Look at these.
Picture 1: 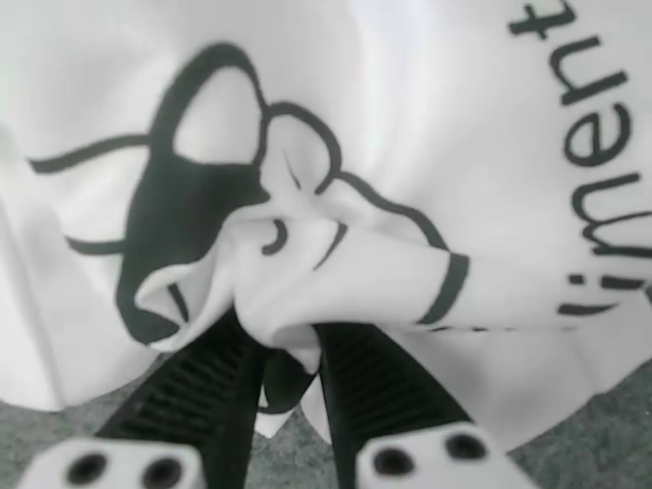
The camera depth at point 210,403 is 88 mm.
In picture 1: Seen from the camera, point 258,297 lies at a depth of 109 mm.
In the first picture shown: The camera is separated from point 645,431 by 137 mm.
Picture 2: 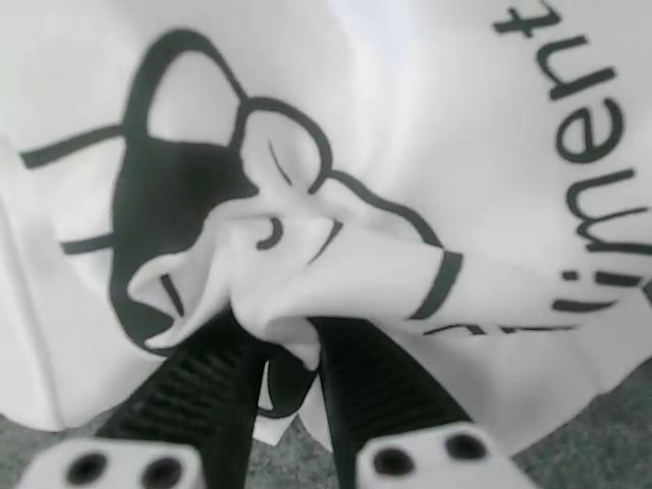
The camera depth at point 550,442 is 136 mm.
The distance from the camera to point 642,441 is 136 mm.
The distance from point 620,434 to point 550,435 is 21 mm.
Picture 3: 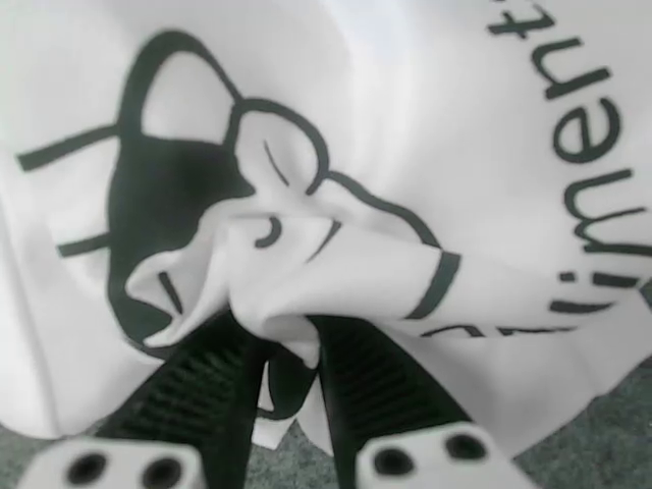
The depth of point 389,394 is 89 mm.
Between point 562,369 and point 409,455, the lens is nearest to point 409,455.
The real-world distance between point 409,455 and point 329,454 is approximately 67 mm.
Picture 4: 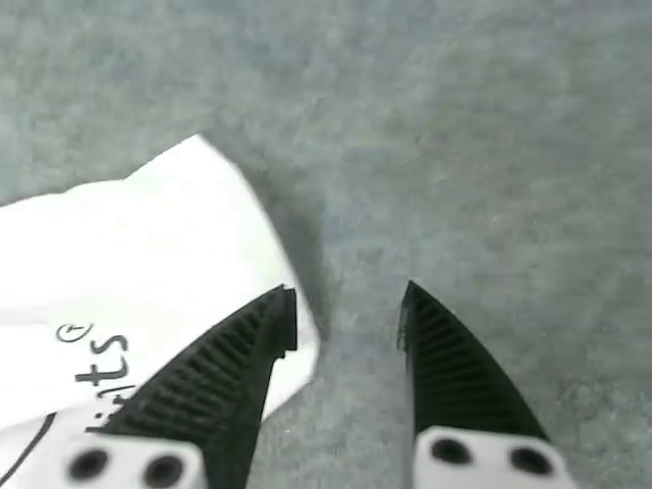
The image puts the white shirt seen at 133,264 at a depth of 167 mm.
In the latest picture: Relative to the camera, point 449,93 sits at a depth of 153 mm.
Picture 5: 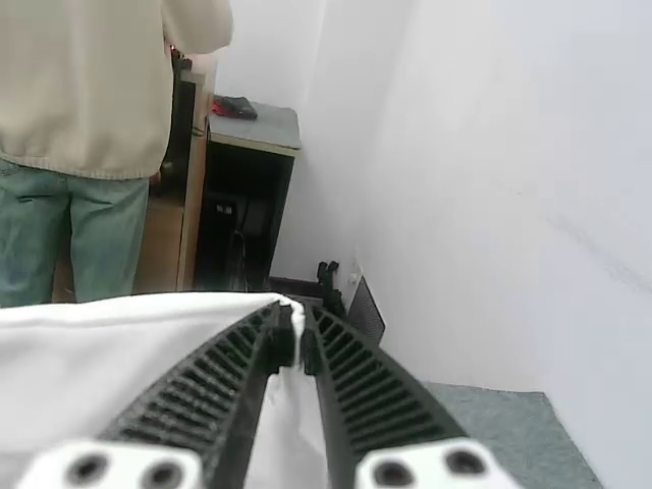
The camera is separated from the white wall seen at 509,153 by 824 mm.
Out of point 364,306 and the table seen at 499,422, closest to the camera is the table seen at 499,422.
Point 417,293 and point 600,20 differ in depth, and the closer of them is point 600,20.
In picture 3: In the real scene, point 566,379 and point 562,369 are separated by 3 mm, point to point.
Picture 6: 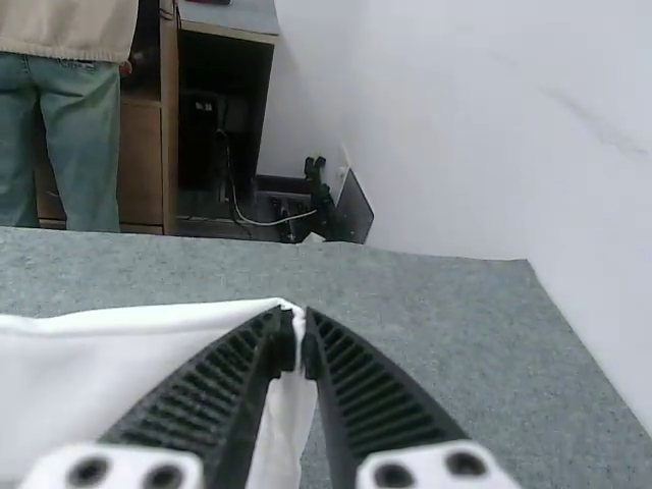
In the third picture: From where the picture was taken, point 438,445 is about 75 mm away.
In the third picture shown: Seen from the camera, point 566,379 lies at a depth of 128 mm.
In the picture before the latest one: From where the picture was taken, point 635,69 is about 575 mm away.
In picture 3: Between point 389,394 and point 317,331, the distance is 26 mm.
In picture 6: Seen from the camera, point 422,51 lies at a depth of 1059 mm.
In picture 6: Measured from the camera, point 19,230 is 555 mm away.
